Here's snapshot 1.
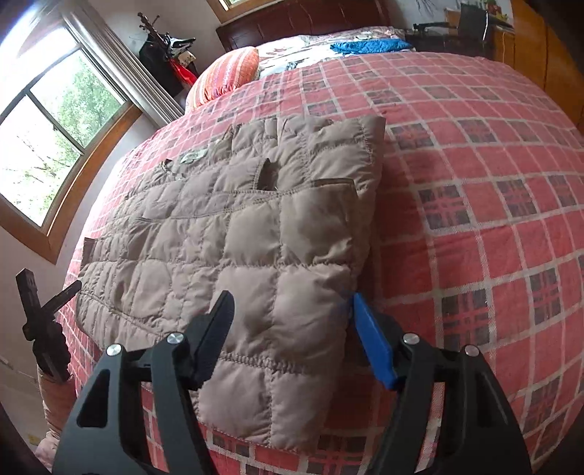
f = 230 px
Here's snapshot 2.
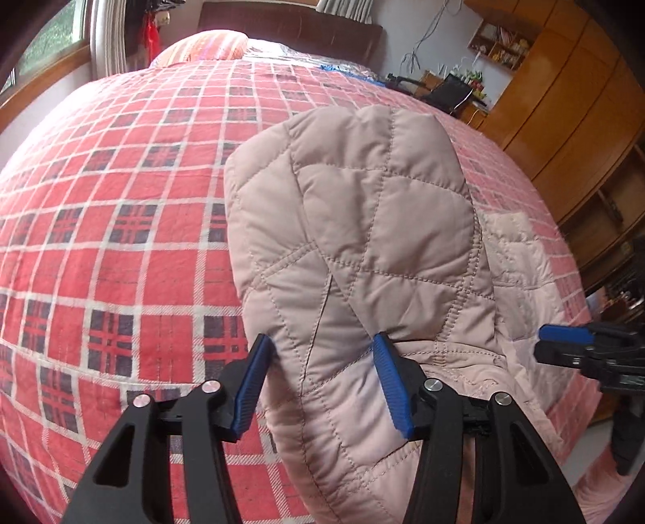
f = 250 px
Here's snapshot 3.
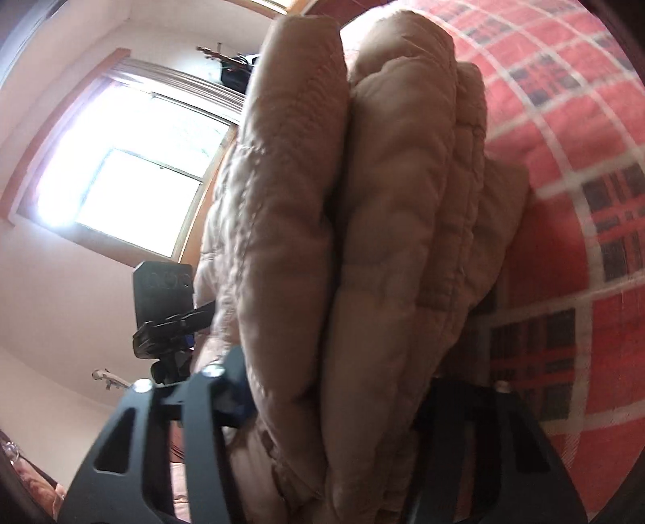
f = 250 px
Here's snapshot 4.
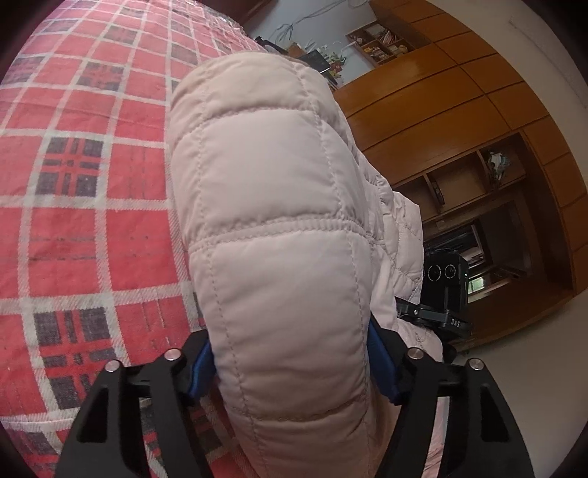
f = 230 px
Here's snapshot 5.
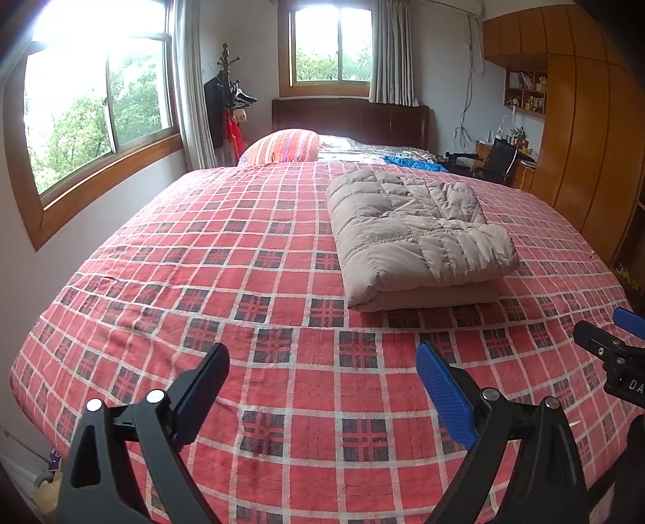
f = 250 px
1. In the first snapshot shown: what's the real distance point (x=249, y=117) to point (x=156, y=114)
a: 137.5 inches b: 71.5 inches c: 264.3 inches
b
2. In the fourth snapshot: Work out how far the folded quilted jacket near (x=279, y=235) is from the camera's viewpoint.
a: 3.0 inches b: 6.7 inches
a
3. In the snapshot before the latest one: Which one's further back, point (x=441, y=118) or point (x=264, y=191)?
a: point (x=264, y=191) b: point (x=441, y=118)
b
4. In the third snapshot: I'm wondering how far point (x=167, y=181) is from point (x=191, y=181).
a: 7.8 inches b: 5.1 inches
a
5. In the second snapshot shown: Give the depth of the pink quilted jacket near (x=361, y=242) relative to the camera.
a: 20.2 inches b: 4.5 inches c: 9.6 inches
b
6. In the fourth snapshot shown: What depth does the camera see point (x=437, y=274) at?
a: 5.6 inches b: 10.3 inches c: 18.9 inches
b
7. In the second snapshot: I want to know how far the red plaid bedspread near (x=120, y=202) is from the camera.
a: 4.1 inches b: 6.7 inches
b
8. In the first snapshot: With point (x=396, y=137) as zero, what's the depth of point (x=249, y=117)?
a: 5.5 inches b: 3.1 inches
a
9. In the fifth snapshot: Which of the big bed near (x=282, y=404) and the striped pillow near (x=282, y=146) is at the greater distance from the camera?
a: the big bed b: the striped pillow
b
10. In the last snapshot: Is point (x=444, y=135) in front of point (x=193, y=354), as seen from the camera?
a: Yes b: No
b
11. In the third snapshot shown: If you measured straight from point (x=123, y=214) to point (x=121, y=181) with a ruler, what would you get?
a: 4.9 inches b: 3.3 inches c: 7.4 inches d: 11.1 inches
d
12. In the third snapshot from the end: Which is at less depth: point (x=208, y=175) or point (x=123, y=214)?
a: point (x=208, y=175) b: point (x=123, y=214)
b
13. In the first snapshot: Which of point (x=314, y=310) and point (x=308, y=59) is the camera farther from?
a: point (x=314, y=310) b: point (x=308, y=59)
b
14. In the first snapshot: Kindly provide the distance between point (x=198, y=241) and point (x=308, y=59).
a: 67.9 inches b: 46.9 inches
a
